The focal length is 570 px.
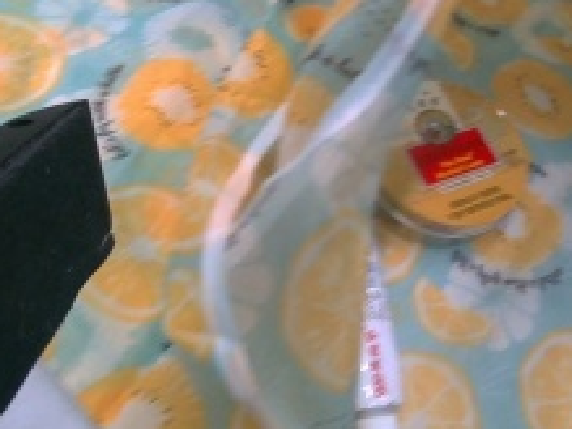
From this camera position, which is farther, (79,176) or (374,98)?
(374,98)

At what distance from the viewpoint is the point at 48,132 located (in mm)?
80

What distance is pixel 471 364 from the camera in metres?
0.216

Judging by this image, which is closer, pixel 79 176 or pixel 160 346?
pixel 79 176

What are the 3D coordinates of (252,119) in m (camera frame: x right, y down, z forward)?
(-0.013, -0.037, 0.222)

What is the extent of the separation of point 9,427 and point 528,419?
18.1 cm

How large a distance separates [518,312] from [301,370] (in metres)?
0.111

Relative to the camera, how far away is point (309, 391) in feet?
0.532

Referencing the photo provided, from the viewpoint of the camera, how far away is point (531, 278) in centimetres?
23.3

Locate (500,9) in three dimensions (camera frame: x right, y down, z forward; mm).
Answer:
(118, -113, 299)

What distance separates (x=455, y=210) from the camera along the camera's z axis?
21.8cm

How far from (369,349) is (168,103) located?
13.4 cm

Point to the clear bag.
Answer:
(325, 150)

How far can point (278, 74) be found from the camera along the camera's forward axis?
23.5 cm

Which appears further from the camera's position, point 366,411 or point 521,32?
point 521,32

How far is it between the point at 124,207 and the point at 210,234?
0.070 meters

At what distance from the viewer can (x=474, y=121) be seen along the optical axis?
23.7 cm

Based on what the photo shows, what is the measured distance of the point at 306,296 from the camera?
0.162 meters
